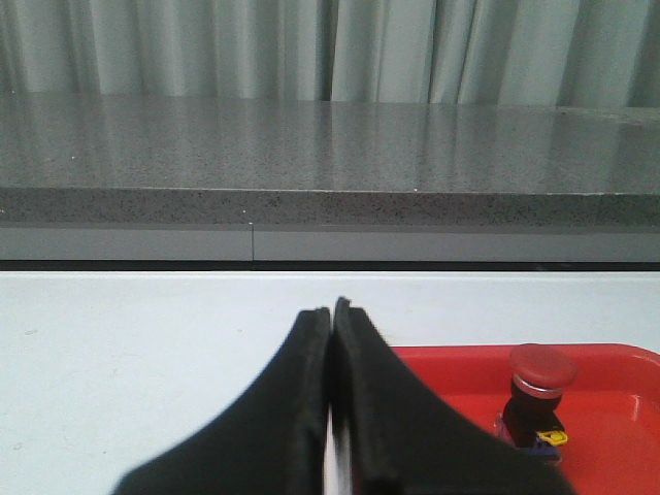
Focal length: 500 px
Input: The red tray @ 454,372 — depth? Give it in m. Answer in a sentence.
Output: The z-distance from the camera to the red tray @ 454,372 is 0.388 m.
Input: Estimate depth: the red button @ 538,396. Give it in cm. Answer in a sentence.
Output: The red button @ 538,396 appears at a camera distance of 29.7 cm.
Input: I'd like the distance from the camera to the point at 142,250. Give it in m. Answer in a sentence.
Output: From where the picture was taken, the point at 142,250 is about 0.565 m away.
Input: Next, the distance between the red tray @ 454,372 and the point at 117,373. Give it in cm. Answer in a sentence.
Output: The 3D distance between the red tray @ 454,372 and the point at 117,373 comes to 26.5 cm.
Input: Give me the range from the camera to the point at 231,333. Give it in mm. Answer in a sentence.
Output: Relative to the camera, the point at 231,333 sits at a depth of 462 mm.
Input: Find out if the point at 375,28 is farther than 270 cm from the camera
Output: no
